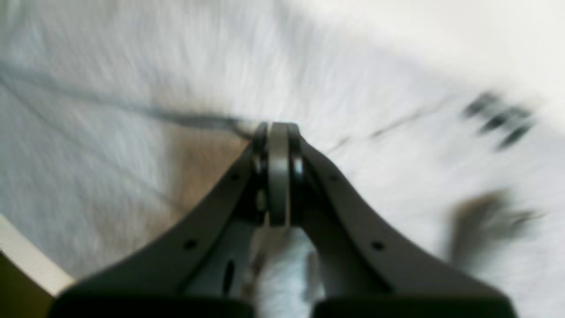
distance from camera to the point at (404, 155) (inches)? 5.9 inches
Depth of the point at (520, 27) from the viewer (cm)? 14.5 centimeters
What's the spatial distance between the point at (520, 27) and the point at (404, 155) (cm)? 10.5 centimeters
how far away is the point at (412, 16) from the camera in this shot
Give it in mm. 155 millimeters
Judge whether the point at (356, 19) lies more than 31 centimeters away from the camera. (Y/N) N
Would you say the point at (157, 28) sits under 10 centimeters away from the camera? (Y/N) N
